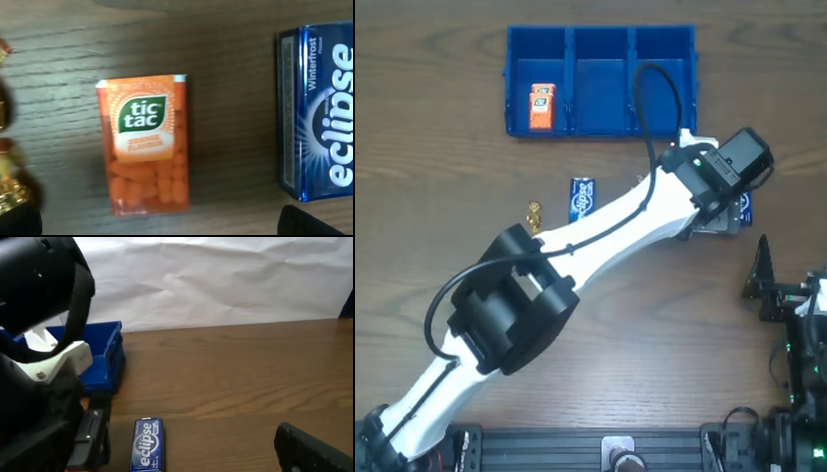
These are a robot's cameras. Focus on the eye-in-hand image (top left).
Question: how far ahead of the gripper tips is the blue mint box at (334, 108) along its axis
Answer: 3.6 cm

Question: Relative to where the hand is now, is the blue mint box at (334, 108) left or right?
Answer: Right

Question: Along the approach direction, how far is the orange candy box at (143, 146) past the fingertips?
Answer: 2.7 cm

